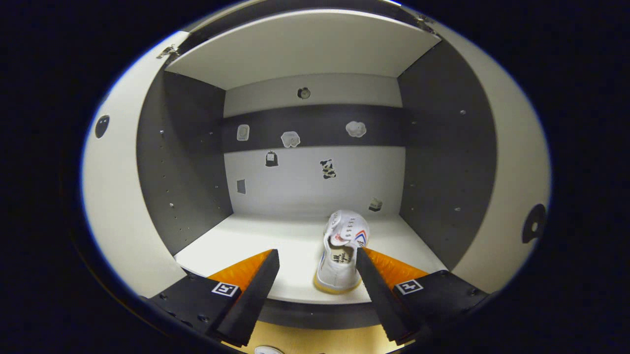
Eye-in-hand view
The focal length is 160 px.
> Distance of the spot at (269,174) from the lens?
The range from the camera to the spot at (269,174) is 0.395 m.
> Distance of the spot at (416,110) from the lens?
The range from the camera to the spot at (416,110) is 0.258 m.
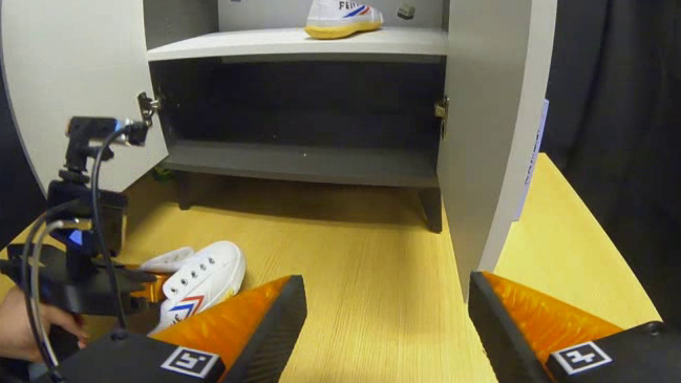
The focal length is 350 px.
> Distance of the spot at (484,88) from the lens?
The range from the camera to the spot at (484,88) is 0.233 m.
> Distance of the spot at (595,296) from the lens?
The range from the camera to the spot at (595,296) is 0.383 m.
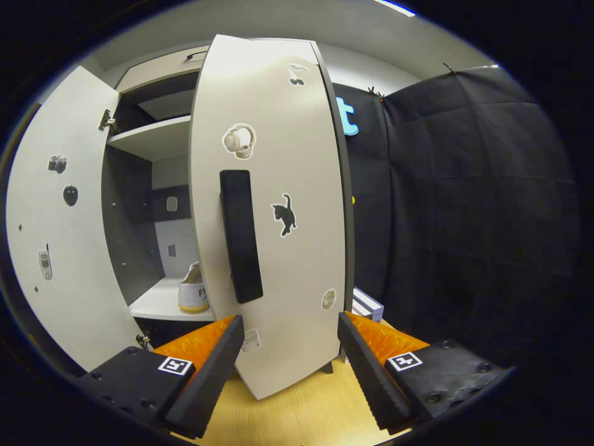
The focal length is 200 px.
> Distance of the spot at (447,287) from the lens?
The range from the camera to the spot at (447,287) is 0.701 m.
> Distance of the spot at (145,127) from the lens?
The range from the camera to the spot at (145,127) is 0.281 m.
